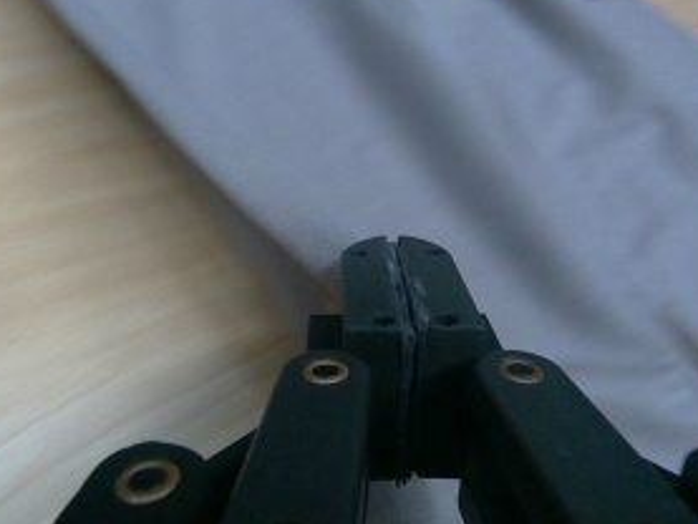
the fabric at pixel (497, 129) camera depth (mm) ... 219
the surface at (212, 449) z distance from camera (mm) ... 144
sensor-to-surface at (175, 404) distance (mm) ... 149
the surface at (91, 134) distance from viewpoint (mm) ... 199
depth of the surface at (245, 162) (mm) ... 183
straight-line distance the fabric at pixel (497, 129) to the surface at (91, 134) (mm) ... 155
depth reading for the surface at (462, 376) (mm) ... 82
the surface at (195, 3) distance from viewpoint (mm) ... 214
